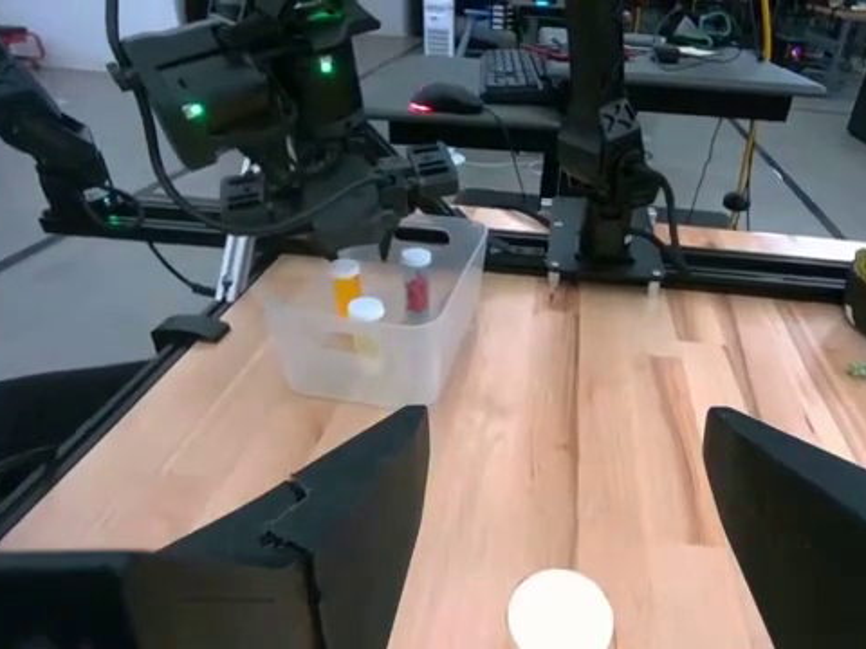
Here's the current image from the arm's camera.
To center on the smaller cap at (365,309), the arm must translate left.
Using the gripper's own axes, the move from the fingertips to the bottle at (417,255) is 104 mm to the left, 66 mm down and 413 mm forward.
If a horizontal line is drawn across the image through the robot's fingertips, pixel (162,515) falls below it.
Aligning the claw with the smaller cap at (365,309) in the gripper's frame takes 130 mm to the left and 87 mm down.
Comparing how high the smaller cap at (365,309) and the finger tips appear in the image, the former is higher.
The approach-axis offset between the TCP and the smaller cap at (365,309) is 324 mm.
